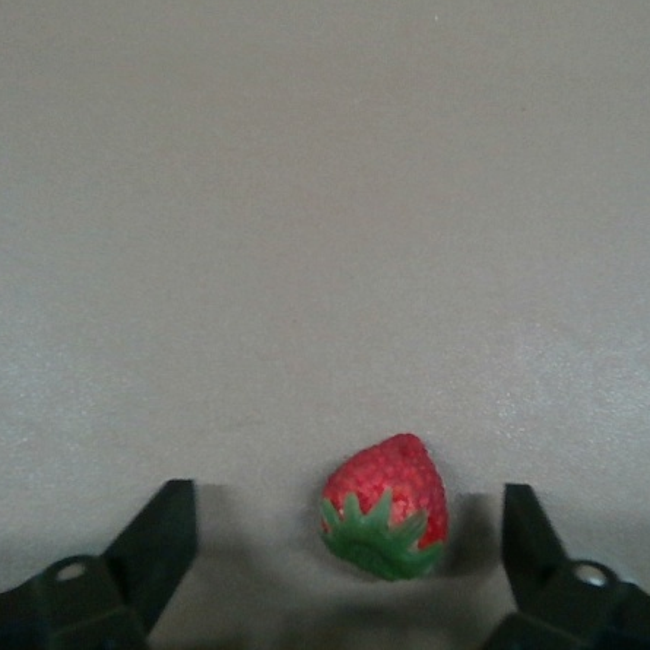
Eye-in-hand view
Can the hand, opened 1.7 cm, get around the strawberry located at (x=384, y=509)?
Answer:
No
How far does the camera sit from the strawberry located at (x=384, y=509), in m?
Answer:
0.129
